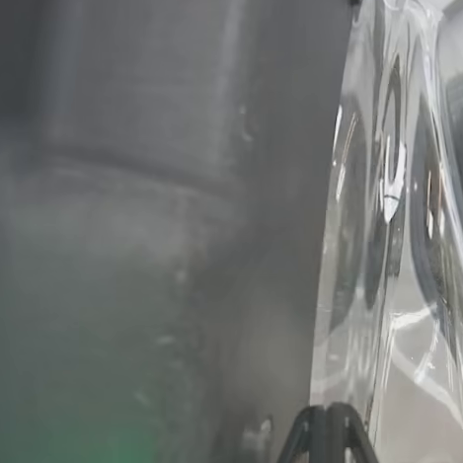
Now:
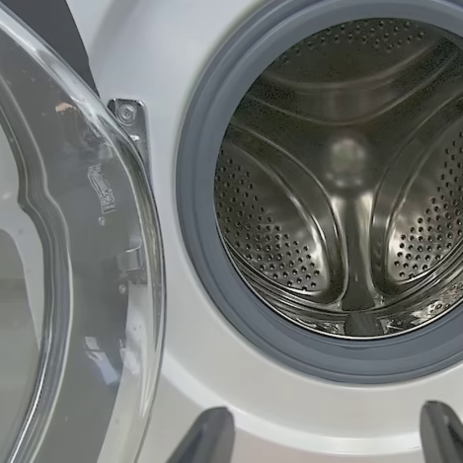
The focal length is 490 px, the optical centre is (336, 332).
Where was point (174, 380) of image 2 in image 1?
[386, 351]
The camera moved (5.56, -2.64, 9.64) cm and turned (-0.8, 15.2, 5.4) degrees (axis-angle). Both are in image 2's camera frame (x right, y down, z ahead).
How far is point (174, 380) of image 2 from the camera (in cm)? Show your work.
Same point in image 1: (386, 351)
Lens distortion: small
With the camera's turn undone = (386, 351) rotated by (0.8, -15.2, -5.4) degrees = (257, 346)
Disparity in x = 257 - 174 = 83 px
Pixels from centre = 257 - 336 = -79 px
Depth = (focal length * move right - pixels from centre * move ahead) / disparity = (490 * 5.56 - (-79) * 9.64) / 83 = (2724.4 - (-761.56)) / 83 = 3485.96 / 83 = 42.0 cm
